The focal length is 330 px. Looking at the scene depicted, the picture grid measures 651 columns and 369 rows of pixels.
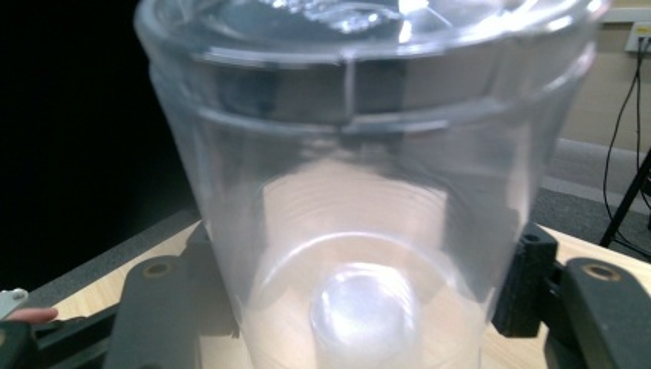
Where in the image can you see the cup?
(361,200)

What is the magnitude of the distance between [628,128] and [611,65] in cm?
23.3

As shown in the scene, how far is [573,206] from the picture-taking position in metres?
1.383

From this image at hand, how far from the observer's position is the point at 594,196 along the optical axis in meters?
1.383

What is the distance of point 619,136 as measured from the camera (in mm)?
1216

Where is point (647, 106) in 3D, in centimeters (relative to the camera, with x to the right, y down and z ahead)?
(109.2, -26.1, 112.6)

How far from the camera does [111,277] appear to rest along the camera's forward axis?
45.8 cm

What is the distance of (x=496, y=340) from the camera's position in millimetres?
306

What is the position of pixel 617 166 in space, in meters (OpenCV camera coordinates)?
(1.116, -0.065, 1.261)

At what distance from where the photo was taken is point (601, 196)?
1.368m

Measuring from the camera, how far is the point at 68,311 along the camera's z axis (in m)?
0.417

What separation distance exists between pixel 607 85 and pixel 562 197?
0.478m

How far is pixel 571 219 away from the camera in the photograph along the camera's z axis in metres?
1.327
